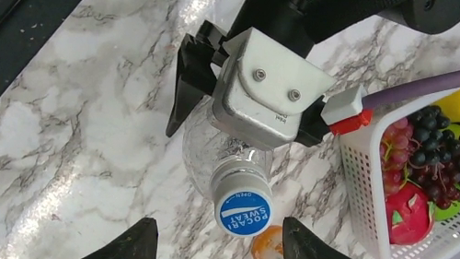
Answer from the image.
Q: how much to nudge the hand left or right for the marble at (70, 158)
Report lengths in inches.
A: left by 6.4
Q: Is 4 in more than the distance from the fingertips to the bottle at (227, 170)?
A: yes
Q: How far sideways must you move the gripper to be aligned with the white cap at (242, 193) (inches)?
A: right by 0.4
